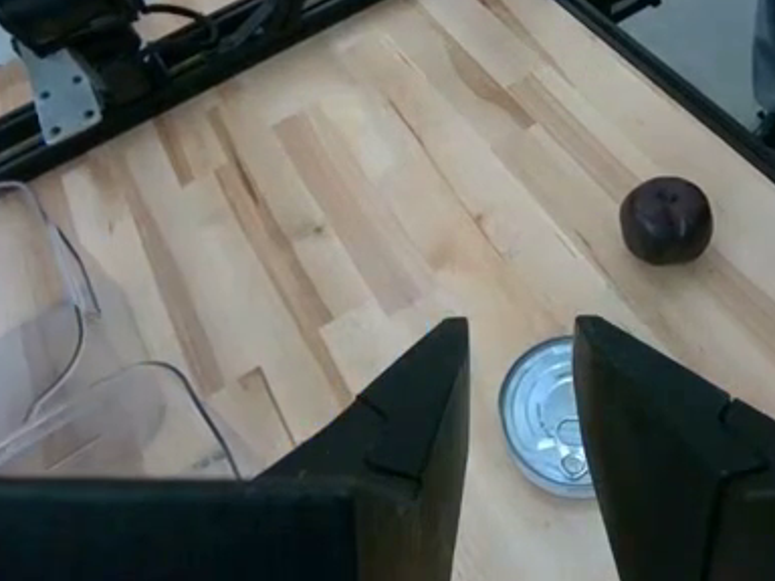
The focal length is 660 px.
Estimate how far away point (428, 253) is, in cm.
46.1
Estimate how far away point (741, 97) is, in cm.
147.7
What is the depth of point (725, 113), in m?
0.490
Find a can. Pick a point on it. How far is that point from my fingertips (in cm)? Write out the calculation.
Where the fingertips would meet: pixel (524, 340), depth ≈ 11.0 cm
Can: pixel (549, 444), depth ≈ 35.0 cm
Ahead = object depth - fingertip depth = 35.0 - 11.0 = 24.0 cm
Right of the fingertips ≈ 3.6 cm
Down from the fingertips ≈ 9.8 cm
Total distance = √(ahead² + right² + down²) = √(24.0² + 3.6² + 9.8²) = 26.2 cm
